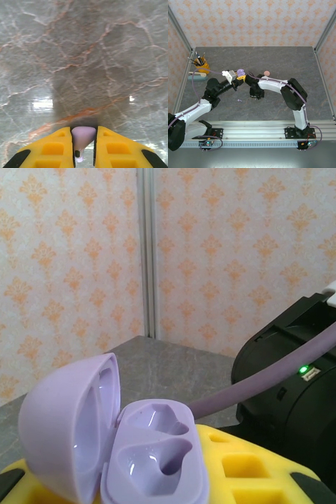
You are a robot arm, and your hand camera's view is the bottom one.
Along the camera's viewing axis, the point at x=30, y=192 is 53.2 cm out.
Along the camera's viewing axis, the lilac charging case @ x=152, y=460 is 6.5 cm out.
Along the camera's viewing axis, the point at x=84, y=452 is 5.8 cm out.
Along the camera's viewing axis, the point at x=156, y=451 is 6.6 cm out.
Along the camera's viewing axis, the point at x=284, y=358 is 11.2 cm out.
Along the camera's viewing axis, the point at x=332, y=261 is 62.6 cm out.
